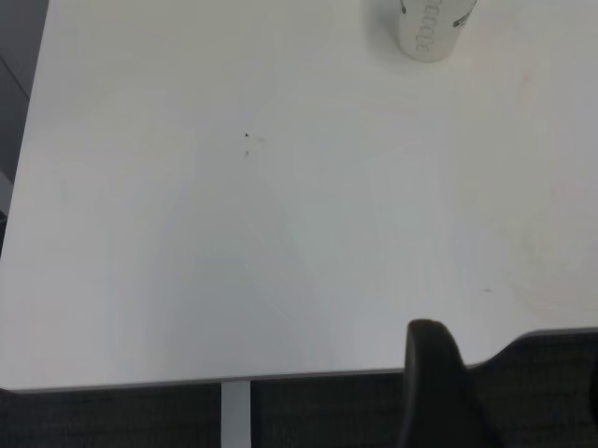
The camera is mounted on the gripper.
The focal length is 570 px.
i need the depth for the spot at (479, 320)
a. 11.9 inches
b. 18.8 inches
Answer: b
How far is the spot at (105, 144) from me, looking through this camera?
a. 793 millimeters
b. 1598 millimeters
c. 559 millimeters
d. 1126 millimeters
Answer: c
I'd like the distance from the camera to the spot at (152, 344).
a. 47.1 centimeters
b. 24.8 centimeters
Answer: a
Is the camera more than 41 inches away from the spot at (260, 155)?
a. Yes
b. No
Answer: b
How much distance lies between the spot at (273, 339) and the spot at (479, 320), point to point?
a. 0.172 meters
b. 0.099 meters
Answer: a
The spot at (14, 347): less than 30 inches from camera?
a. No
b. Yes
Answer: b
